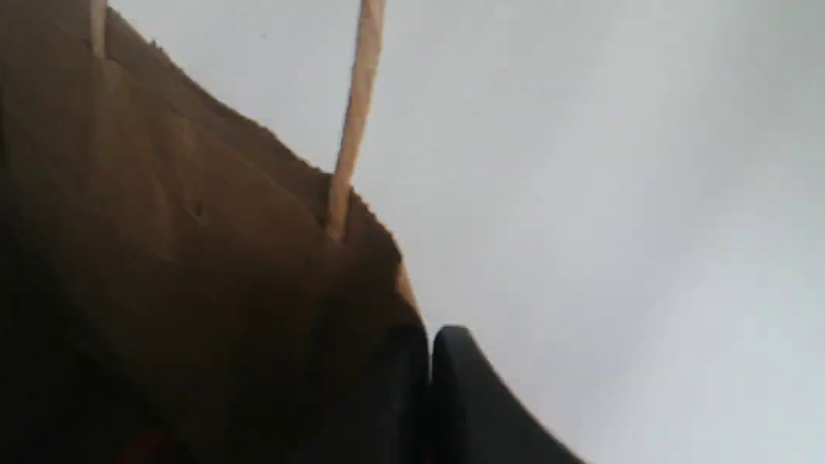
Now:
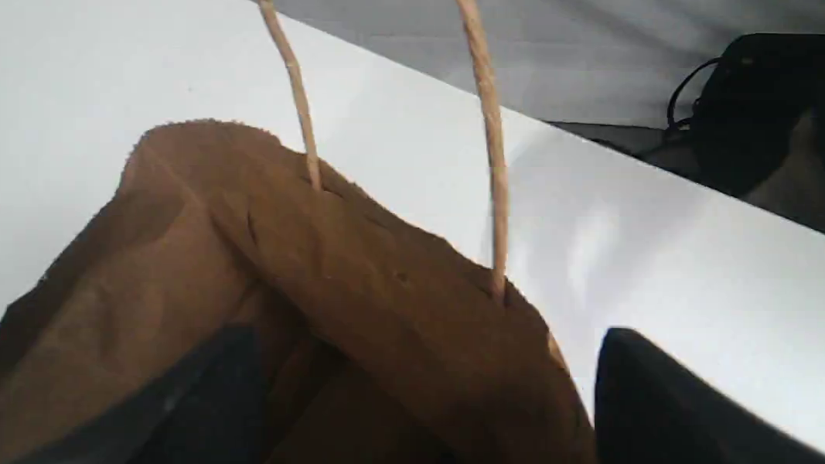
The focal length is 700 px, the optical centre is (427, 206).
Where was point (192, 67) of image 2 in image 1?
out of view
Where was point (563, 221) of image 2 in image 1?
[681, 13]
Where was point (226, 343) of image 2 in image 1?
on the gripper
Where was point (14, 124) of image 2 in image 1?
out of view
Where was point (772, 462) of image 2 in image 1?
on the gripper
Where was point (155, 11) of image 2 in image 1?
out of view
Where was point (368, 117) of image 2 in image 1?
out of view
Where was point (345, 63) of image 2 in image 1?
out of view
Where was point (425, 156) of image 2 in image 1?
out of view
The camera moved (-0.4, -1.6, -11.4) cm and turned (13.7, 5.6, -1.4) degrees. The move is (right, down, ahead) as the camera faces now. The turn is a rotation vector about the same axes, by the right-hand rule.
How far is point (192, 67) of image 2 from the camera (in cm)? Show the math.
In image 1: out of view, so can't triangulate
Depth ≈ 58.1 cm
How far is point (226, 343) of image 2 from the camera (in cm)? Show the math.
In image 1: it moves with the camera, so can't triangulate
Depth ≈ 10.5 cm
